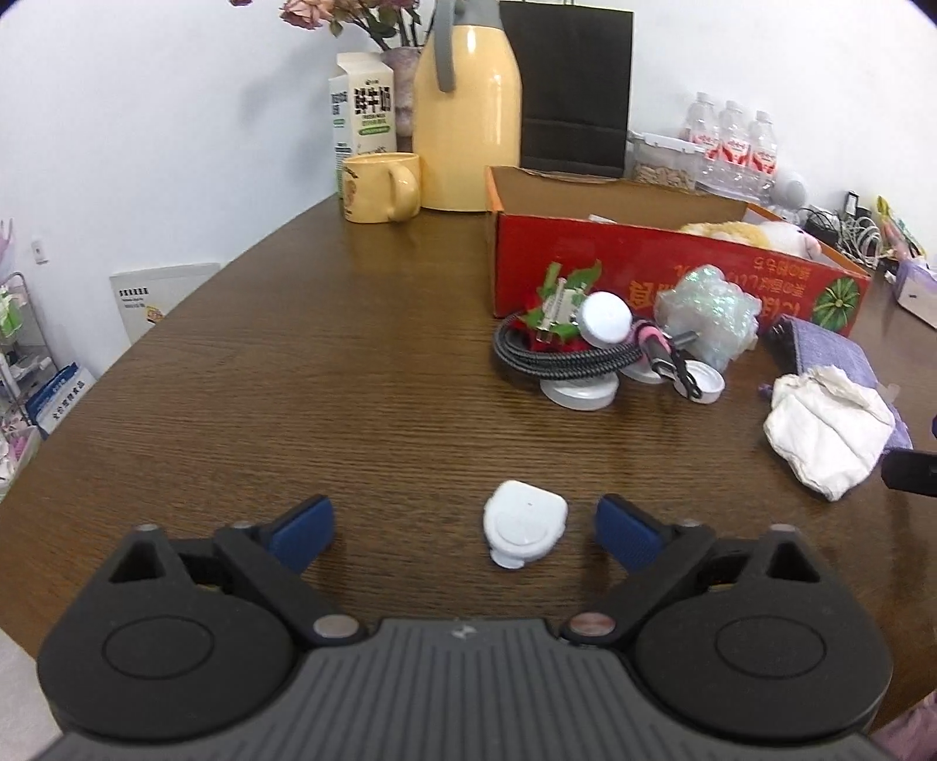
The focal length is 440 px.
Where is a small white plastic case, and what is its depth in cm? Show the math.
Pixel: (525, 518)
Edges: (483, 514), (557, 540)
Apparent size = √((557 − 483)² + (540 − 514)²) = 78 px
Physical size ≈ 2.7 cm
Depth = focal length × physical size ÷ apparent size = 440 × 2.7 ÷ 78 = 15.2 cm
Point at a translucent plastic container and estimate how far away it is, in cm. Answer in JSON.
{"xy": [672, 162], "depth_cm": 54.5}
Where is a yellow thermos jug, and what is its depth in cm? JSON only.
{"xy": [467, 83], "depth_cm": 41.7}
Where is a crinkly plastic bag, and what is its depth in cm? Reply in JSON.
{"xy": [704, 305], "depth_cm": 21.8}
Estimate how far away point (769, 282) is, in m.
0.253
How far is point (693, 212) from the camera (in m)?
0.436
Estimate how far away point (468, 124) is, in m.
0.450
